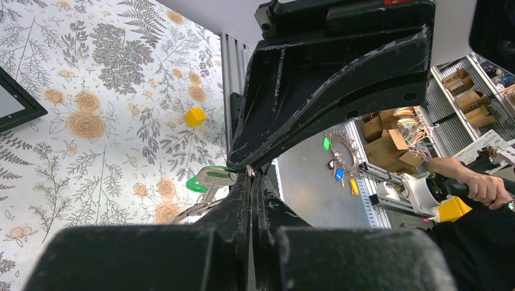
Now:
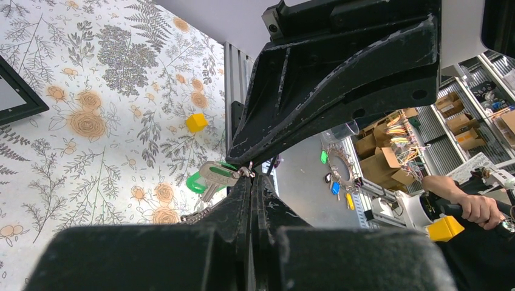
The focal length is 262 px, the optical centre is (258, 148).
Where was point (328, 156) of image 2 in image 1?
[331, 142]
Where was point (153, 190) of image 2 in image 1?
[156, 186]
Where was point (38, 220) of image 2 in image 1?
[45, 221]
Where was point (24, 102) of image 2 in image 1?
[23, 107]
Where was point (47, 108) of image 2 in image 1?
[46, 112]
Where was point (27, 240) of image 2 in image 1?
[36, 240]
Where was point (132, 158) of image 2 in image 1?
[133, 156]
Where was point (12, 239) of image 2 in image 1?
[22, 240]
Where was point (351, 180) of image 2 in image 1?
[356, 166]
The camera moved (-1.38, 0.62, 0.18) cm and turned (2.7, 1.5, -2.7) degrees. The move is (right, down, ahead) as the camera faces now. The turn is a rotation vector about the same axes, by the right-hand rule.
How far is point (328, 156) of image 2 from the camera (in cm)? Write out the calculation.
Same point in image 1: (331, 142)
Lens distortion: small
With the camera's turn undone = (331, 142) rotated by (-2.7, -1.5, 2.7) degrees = (324, 158)
Disparity in x = 324 − 328 = -4 px, too small to triangulate
Depth by eye ≈ 80.8 cm
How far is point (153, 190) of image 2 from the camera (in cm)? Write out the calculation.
Same point in image 1: (156, 186)
Lens distortion: small
With the camera's turn undone = (156, 186) rotated by (-2.7, -1.5, 2.7) degrees = (145, 194)
Disparity in x = 145 − 153 = -8 px, too small to triangulate
Depth by eye ≈ 37.9 cm
